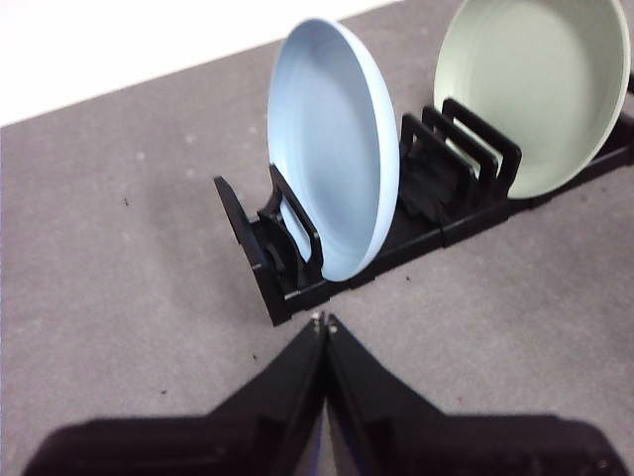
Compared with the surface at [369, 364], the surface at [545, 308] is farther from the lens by 25.7 cm.
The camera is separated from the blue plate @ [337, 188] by 38.3 cm.
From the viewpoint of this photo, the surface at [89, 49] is 63.6 cm away.
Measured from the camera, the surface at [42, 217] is 50.2 cm away.
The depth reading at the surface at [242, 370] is 35.4 cm.
